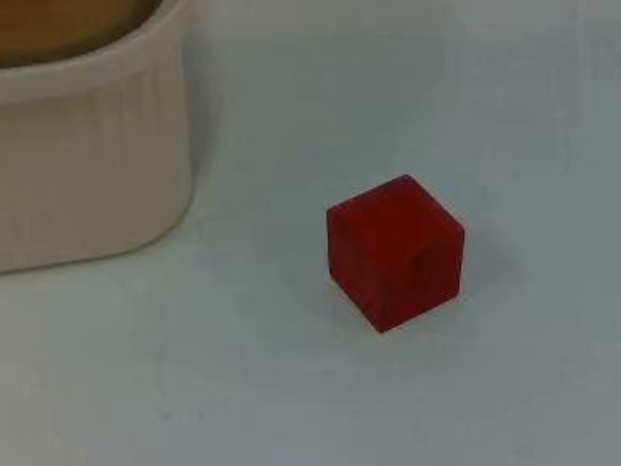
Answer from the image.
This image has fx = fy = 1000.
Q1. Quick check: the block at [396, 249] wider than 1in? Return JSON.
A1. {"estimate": true}

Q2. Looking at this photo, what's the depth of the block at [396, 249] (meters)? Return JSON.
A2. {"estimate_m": 0.474}

